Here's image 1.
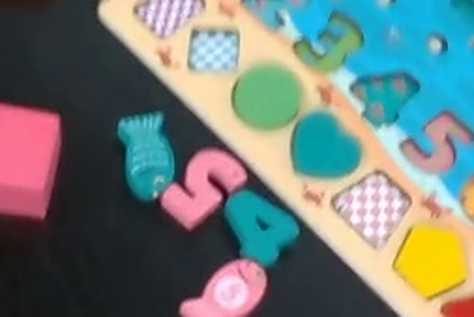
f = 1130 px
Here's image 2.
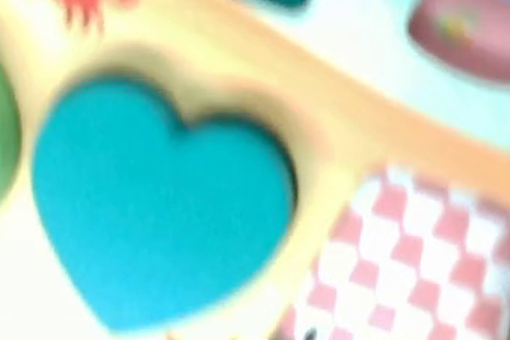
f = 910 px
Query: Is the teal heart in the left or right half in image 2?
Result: left
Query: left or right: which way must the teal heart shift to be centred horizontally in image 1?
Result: left
